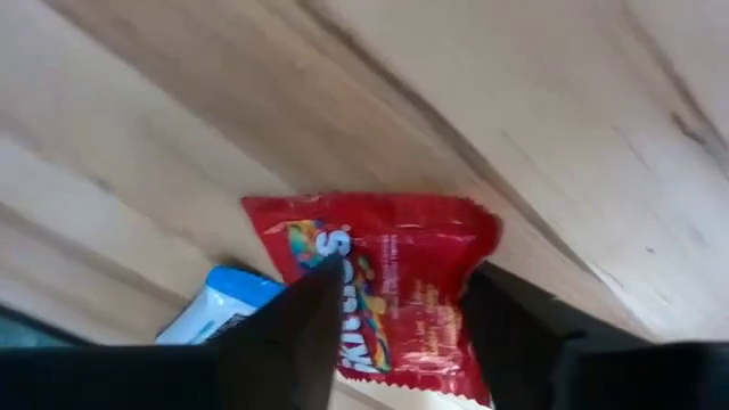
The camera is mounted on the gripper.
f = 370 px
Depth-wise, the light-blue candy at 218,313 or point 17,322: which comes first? the light-blue candy at 218,313
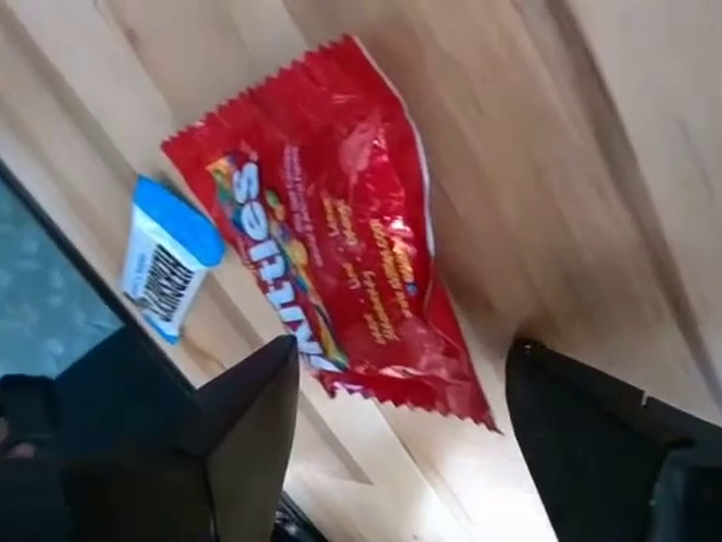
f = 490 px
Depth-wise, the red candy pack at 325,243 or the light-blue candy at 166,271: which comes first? the red candy pack
